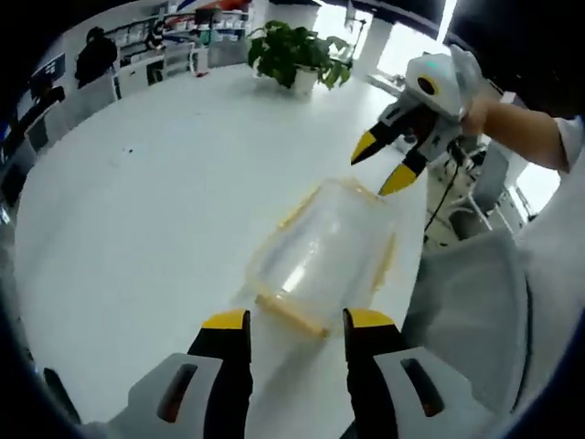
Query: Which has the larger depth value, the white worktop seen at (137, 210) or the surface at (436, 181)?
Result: the surface at (436, 181)
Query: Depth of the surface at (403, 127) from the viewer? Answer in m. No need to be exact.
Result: about 0.20 m
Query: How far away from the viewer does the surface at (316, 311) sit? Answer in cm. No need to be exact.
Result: about 21 cm
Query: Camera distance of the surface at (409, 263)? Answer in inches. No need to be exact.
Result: about 11 in
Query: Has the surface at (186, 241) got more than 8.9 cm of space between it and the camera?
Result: yes
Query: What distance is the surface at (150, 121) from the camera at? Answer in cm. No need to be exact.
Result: about 36 cm
